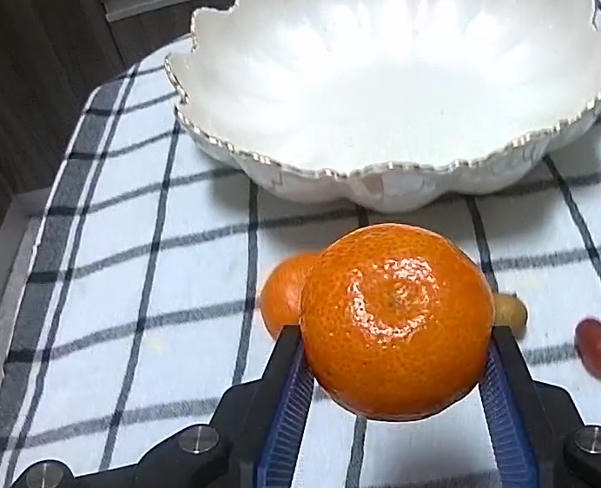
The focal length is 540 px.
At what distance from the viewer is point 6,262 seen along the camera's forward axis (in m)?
1.022

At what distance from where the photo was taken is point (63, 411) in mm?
251

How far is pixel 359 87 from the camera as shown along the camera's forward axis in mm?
370

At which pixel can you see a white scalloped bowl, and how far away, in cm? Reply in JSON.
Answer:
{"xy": [227, 66], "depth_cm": 36.1}

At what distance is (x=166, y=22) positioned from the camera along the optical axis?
785 millimetres

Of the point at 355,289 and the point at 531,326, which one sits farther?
the point at 531,326

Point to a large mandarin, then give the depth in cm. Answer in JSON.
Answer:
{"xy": [393, 322], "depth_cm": 10.2}

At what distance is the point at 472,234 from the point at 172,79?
7.76 inches

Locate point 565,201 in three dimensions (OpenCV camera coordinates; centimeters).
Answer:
(14.8, -2.2, 27.2)

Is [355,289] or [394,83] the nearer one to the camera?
[355,289]

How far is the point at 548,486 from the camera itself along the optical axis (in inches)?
2.70

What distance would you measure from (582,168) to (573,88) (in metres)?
0.052

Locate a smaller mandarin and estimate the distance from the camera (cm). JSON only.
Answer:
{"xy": [280, 299], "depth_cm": 22.9}

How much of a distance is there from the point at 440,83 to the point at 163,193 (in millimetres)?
205

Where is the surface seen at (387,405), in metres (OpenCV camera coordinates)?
(0.017, 0.033, 0.103)

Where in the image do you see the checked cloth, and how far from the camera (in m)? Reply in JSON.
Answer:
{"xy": [194, 308], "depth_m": 0.278}

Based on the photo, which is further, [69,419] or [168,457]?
[69,419]

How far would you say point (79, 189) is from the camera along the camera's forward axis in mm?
357

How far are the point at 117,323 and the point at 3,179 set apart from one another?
943 mm

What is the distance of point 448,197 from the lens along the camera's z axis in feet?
0.960

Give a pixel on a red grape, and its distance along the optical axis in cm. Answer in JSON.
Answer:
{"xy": [598, 348], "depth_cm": 20.0}

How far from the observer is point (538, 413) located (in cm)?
8.4
